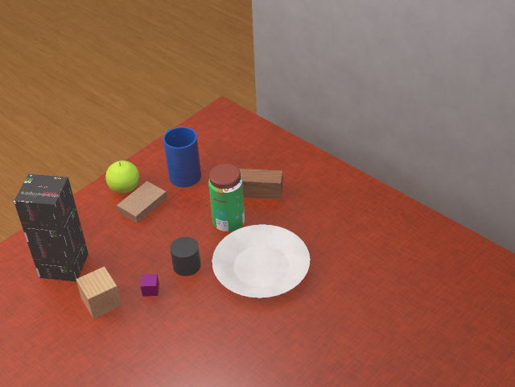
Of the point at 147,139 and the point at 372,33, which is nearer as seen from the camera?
the point at 372,33

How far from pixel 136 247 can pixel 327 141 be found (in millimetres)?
591

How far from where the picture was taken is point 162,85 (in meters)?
3.440

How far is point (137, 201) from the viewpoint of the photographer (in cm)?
163.5

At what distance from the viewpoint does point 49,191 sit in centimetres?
140.0

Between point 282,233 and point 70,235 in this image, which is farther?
point 282,233

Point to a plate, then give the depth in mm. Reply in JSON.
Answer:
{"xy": [261, 260], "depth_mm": 1529}

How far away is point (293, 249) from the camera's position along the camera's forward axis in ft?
5.043

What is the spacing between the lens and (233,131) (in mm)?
1819

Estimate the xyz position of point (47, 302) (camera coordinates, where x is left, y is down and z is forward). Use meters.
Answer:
(0.381, 0.198, 1.480)

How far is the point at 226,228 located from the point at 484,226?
561mm

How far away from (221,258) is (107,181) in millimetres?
309

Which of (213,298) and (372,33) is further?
(372,33)

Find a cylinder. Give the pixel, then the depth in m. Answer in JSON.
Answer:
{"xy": [185, 255], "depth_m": 1.481}

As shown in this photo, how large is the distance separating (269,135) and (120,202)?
0.374m

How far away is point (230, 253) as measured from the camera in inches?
60.56

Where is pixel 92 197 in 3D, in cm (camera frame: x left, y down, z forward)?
(34.0, 0.7, 167.9)

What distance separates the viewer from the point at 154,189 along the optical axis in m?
1.659

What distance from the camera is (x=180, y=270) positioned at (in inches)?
59.24
